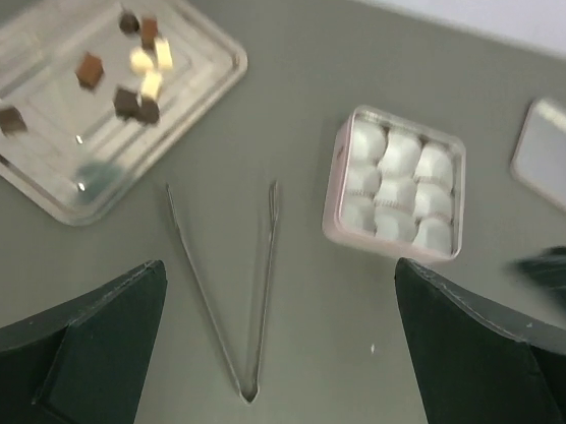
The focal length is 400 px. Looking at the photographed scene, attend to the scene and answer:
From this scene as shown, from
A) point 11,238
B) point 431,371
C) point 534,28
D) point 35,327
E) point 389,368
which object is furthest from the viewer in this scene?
point 534,28

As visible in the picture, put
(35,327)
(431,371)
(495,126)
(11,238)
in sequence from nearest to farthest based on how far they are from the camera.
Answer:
(35,327), (431,371), (11,238), (495,126)

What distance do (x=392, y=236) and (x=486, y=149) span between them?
26.8 cm

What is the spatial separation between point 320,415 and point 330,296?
14.5cm

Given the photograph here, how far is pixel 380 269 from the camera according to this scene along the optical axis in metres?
0.556

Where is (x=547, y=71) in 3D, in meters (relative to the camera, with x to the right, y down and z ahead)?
(0.519, -0.276, 0.784)

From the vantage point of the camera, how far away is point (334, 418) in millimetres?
482

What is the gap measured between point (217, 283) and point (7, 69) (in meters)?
0.378

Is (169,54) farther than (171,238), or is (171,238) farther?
(169,54)

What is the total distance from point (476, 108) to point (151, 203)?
57.1 cm

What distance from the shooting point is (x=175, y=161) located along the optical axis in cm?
52.0

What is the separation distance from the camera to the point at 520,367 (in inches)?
2.81

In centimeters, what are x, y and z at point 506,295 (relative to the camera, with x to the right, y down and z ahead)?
(33.9, 12.7, 60.2)

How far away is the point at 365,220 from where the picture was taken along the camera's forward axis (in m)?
0.540

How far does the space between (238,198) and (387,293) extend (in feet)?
0.794

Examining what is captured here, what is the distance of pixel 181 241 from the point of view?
0.491 m

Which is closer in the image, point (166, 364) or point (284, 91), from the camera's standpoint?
point (166, 364)

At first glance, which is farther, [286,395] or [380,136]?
[380,136]

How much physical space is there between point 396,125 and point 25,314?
1.754 ft

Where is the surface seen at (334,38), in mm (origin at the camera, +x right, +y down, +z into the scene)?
(84, -286, 656)

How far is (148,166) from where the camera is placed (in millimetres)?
503

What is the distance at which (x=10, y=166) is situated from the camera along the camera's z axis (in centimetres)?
46.1

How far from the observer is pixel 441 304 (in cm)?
10.6
